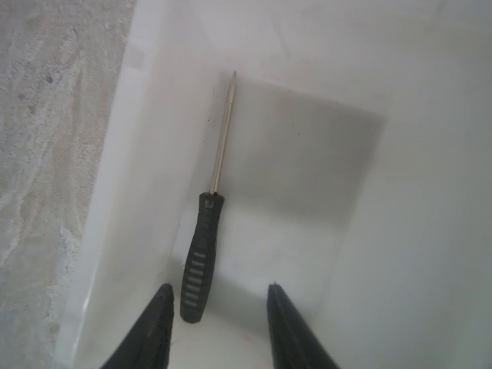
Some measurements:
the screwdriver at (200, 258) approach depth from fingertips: 4.1 centimetres.
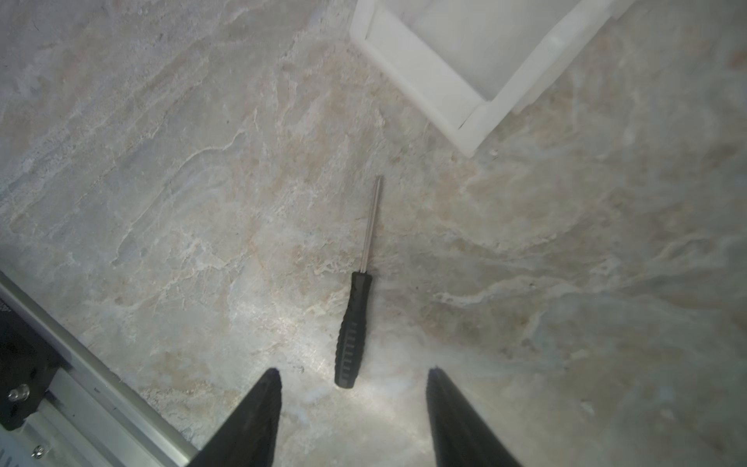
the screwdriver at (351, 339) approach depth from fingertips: 7.2 centimetres.
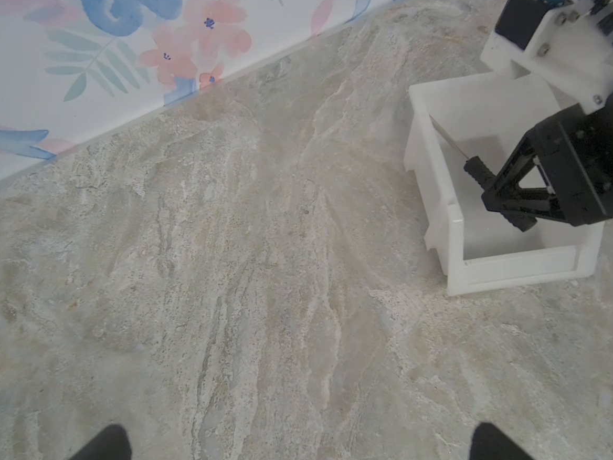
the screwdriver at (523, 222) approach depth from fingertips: 19.2 centimetres.
